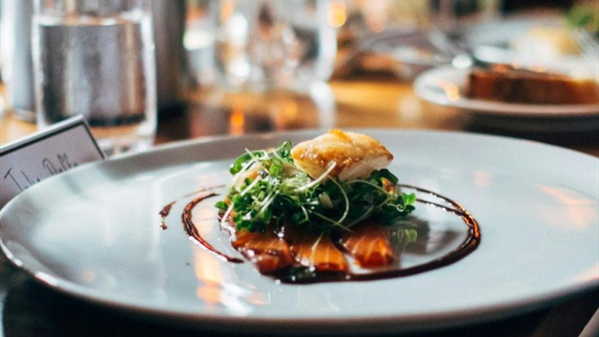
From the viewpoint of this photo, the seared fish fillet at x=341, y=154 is 551 millimeters away.
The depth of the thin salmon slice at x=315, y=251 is 506 millimeters.
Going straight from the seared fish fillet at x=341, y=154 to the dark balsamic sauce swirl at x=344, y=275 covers 86 millimeters.
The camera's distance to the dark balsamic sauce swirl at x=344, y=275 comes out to 481 millimeters.
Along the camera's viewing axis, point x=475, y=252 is 508 millimeters out.
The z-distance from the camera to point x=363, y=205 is 544 millimeters.
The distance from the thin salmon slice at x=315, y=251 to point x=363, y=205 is 49 millimeters.
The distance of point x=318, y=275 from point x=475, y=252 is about 74 millimeters.
